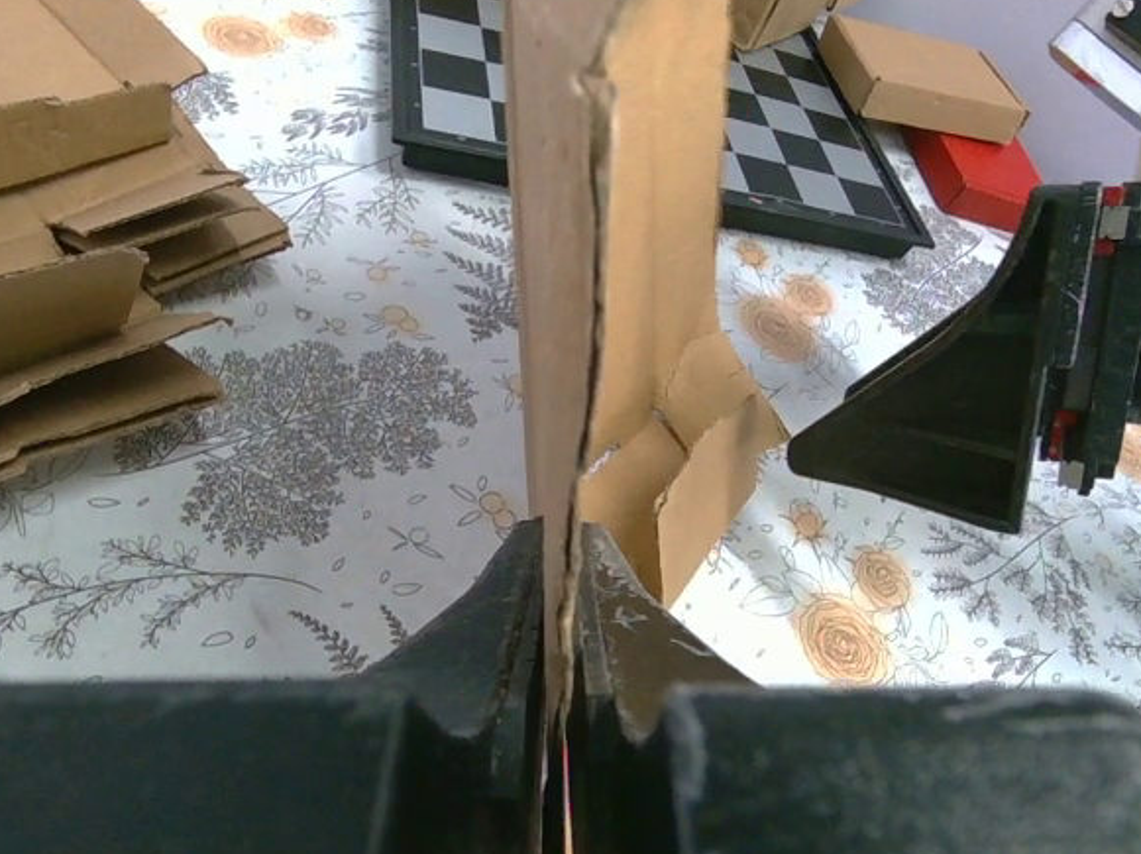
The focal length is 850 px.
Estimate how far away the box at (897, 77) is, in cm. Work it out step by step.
Real span ≈ 14.5 cm
Edges: (823, 59), (1026, 108)
Apparent span = sqrt((1026 - 823)^2 + (108 - 59)^2) = 209 px
Distance from the camera = focal length * real span / apparent span = 850 * 14.5 / 209 = 59.0 cm
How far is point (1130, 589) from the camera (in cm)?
40.2
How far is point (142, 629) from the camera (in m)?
0.25
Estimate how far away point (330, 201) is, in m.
0.38
